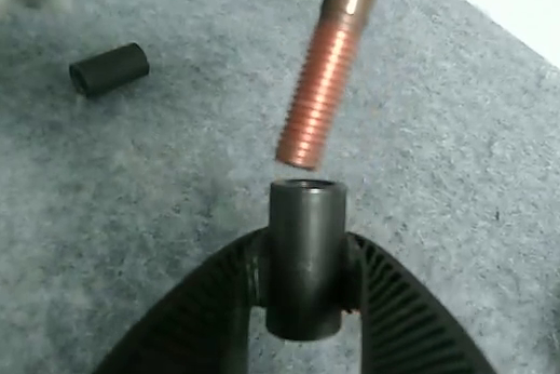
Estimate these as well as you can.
the loose sleeve @ column 108, row 70 to the black sleeve @ column 305, row 254 straight line: 7 inches.
the loose sleeve @ column 108, row 70 camera range: 9 inches.
